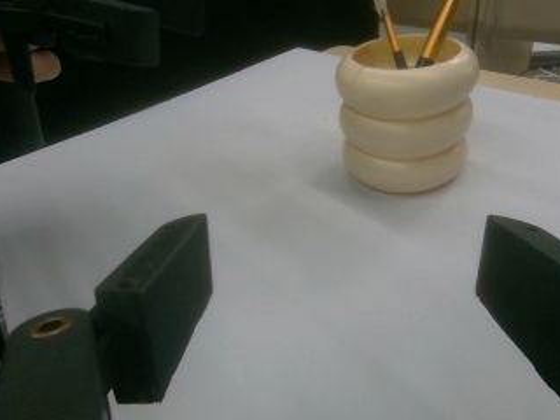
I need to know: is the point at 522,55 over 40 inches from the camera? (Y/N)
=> Y.
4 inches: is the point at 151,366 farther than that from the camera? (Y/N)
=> N.
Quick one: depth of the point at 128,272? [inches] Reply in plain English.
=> The z-distance from the camera to the point at 128,272 is 3.0 inches.
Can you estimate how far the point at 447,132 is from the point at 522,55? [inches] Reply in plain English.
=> The Euclidean distance from the point at 522,55 to the point at 447,132 measures 73.7 inches.
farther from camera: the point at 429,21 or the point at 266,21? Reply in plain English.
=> Measured from the camera, the farther of the point at 429,21 and the point at 266,21 is the point at 429,21.
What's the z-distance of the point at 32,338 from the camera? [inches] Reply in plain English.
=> The point at 32,338 lies at roughly 2.5 inches from the camera.
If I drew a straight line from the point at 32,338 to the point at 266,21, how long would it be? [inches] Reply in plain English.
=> The real-world distance between the point at 32,338 and the point at 266,21 is approximately 35.5 inches.
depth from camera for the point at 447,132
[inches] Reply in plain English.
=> As far as I can tell, the point at 447,132 is 10.3 inches from the camera.
